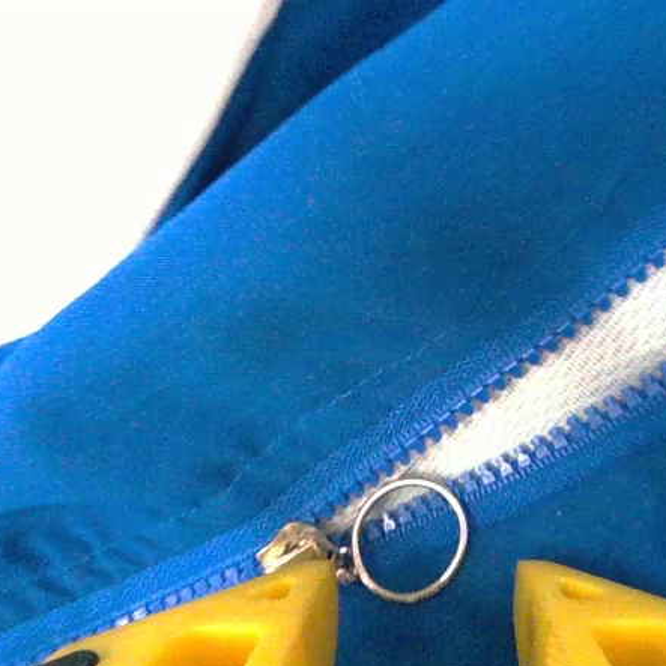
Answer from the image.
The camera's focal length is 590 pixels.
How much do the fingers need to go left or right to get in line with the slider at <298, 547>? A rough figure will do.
Looks like 21mm left.
